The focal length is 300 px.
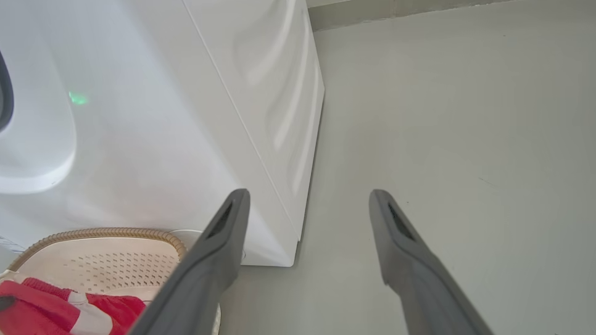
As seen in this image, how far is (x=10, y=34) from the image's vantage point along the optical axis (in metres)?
0.222

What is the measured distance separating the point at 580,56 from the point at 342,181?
1.934 feet

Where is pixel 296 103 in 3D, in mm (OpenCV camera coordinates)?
(-2, -104, 496)

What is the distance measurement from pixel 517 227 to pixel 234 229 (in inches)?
18.82

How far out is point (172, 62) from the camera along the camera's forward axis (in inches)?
8.13

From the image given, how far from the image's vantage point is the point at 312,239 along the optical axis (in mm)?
497

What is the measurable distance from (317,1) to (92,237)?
927 millimetres

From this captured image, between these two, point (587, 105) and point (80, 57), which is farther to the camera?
point (587, 105)

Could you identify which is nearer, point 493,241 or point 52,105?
point 52,105

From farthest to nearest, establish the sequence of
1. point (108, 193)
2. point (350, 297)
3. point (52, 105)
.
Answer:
point (350, 297), point (108, 193), point (52, 105)

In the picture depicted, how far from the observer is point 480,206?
46.1 centimetres

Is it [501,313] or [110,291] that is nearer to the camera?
[501,313]

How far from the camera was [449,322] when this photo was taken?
2.38 inches

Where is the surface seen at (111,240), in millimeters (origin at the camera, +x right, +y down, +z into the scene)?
(-261, 103, 419)

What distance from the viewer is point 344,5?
95.1 cm

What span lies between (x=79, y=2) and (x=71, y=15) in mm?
13

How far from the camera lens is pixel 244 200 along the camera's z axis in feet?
0.329

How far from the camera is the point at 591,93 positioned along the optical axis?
550 millimetres

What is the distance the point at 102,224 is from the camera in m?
0.413

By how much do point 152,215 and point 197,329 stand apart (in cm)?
34.3

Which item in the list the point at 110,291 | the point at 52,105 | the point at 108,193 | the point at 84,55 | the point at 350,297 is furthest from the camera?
the point at 110,291

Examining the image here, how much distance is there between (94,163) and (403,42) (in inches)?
31.90

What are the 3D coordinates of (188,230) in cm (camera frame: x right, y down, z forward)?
(-14.0, 8.1, 38.5)
